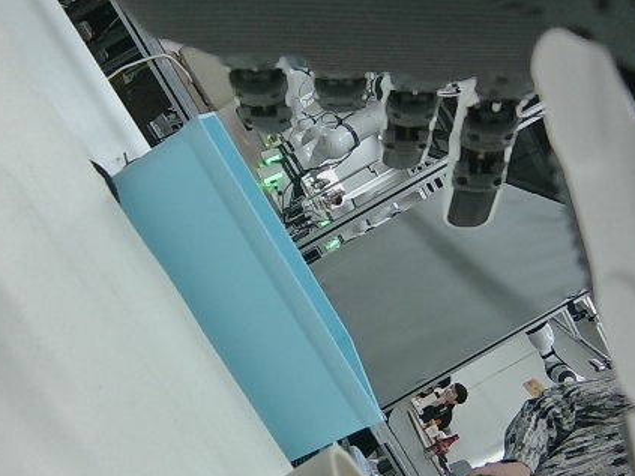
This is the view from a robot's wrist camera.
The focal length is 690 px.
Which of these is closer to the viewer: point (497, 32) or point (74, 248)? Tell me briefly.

Between point (497, 32) and point (74, 248), the one closer to the camera is point (497, 32).

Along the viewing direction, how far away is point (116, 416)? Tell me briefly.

The range from the camera to point (116, 416) is 0.349 m.

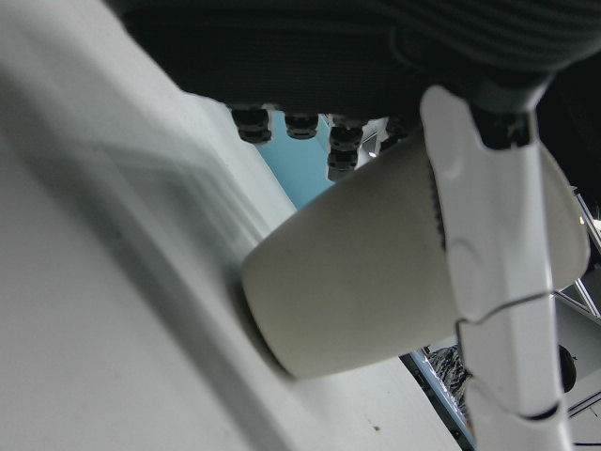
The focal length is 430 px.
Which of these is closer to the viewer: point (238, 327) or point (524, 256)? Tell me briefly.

Between point (238, 327) and point (524, 256), the one closer to the camera is point (524, 256).

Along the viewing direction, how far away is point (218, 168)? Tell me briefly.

The range from the camera to point (218, 168) is 0.268 m.

